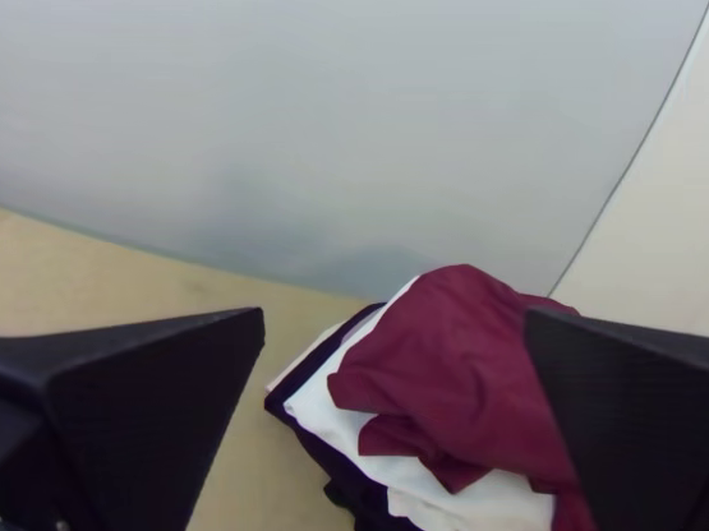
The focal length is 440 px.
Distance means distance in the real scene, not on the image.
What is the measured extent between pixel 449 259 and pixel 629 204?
33.1 cm

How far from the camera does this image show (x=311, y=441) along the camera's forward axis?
361 millimetres

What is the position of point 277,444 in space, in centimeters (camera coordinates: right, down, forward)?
(-7.3, 16.7, 38.0)

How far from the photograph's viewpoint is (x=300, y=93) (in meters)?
0.479

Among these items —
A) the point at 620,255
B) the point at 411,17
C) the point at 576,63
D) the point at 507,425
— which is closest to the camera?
the point at 507,425

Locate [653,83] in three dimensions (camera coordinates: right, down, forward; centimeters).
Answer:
(46.4, -27.3, 52.3)

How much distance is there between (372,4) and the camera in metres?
0.423

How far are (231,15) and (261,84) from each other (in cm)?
8.9

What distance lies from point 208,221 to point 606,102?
59.3 centimetres

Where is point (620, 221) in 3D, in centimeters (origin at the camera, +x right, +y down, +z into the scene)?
(45.7, -6.6, 65.8)

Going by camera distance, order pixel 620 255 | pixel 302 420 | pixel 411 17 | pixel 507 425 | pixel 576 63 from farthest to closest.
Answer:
pixel 620 255 > pixel 576 63 > pixel 411 17 > pixel 302 420 > pixel 507 425

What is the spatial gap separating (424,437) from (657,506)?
0.684ft

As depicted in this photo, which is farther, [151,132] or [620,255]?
[620,255]

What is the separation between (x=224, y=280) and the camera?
1.727 ft

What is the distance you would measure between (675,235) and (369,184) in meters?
0.635

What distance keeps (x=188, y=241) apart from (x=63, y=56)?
11.81 inches

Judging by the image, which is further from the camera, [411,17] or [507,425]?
[411,17]

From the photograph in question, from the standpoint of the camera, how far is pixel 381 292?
687 millimetres

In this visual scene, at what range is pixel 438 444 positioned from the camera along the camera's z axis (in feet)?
0.800

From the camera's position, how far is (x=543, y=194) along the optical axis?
2.048 ft

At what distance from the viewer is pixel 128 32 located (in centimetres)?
39.6

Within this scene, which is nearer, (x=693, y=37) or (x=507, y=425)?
(x=507, y=425)

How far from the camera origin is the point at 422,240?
63.9 cm
